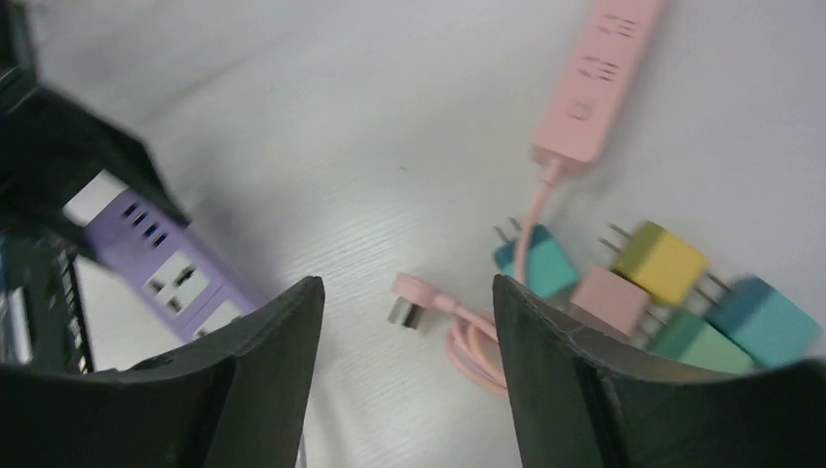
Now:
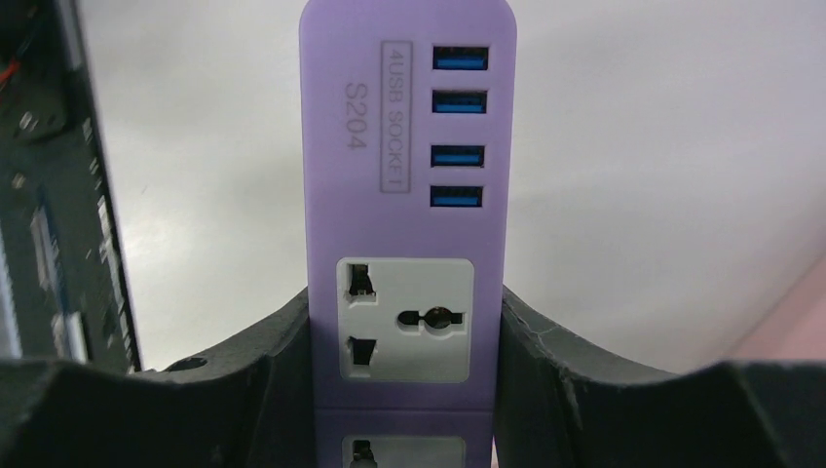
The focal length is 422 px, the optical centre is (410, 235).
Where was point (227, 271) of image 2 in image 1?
hidden
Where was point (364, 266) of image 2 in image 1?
moved
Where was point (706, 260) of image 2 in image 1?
[516, 87]
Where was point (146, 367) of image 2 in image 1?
[86, 309]
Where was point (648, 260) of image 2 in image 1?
[479, 98]
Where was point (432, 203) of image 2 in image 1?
moved
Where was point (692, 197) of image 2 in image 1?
[495, 54]
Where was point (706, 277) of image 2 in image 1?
[519, 97]
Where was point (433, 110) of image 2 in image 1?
moved
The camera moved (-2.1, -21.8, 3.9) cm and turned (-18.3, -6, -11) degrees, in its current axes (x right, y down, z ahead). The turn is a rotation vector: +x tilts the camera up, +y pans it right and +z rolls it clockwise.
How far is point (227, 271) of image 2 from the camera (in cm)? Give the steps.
In image 1: hidden, so can't triangulate
Estimated depth ≈ 32.7 cm
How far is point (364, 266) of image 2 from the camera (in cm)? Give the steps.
In image 1: it moved, so can't triangulate
Estimated depth ≈ 10.1 cm
